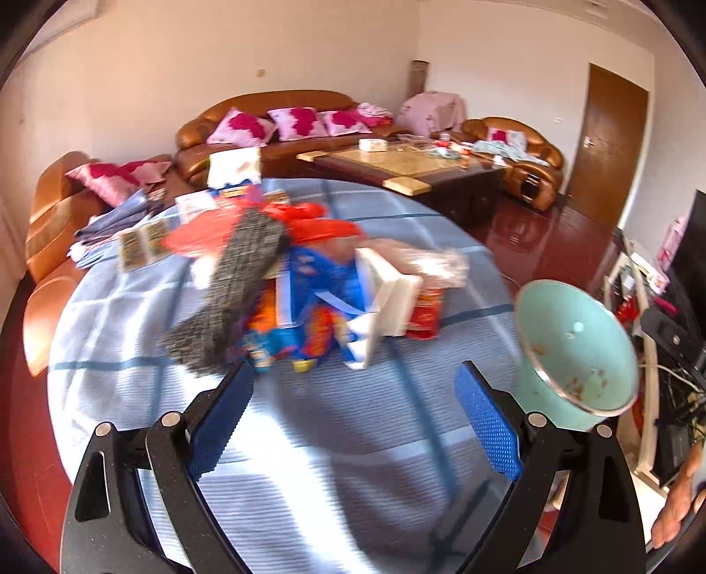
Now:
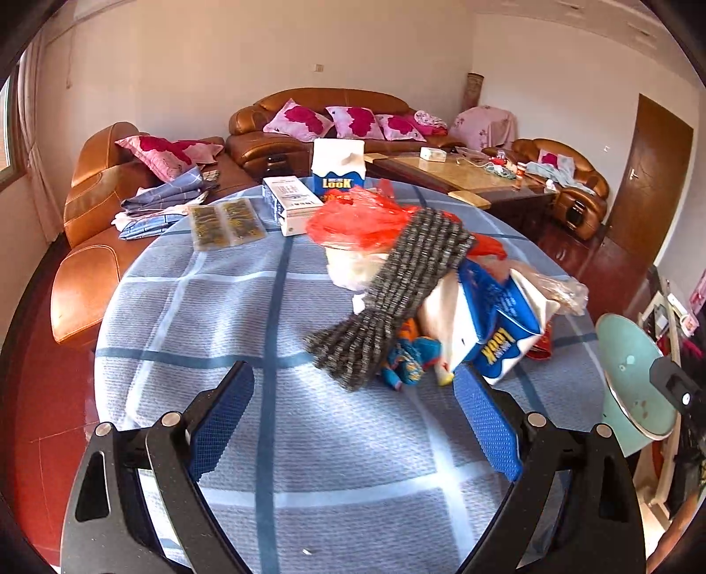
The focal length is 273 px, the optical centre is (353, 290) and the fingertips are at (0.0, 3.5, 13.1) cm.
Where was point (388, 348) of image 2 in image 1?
[228, 338]
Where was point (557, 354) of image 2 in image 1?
[449, 331]
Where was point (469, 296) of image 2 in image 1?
[292, 282]
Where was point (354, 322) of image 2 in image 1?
[195, 317]
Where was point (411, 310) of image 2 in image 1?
[235, 302]
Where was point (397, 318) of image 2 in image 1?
[226, 310]
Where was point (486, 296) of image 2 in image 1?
[331, 279]
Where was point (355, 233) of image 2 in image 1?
[203, 241]
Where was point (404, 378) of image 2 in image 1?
[255, 365]
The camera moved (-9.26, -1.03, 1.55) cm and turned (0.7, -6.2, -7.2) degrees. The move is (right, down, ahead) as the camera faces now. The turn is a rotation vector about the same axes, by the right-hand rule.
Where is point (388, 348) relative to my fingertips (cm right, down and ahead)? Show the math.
Match in image 1: (228, 338)
Lens distortion: too large to triangulate
Estimated depth ≈ 15.8 cm
Right of the camera = (x - centre x) × depth / focal length = (388 - 353) × 15.8 / 273 = 2.0 cm
Down from the camera = (y - centre y) × depth / focal length = (348 - 290) × 15.8 / 273 = 3.4 cm
From the fingertips = (right, down, depth) - fingertips = (2.0, 3.4, 15.8) - (0.0, 3.5, 13.1) = (2.0, -0.1, 2.7) cm
If I closed now, would that point be between the fingertips? no
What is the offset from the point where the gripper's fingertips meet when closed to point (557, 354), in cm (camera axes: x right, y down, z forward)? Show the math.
Match in image 1: (449, 331)
Lens distortion: too large to triangulate
Estimated depth ≈ 20.1 cm
Right of the camera ≈ 19.5 cm
Down from the camera ≈ 6.1 cm
From the fingertips = (right, down, depth) - fingertips = (19.5, 6.1, 20.1) - (0.0, 3.5, 13.1) = (19.5, 2.6, 7.0) cm
If I closed now, would that point be between the fingertips? no
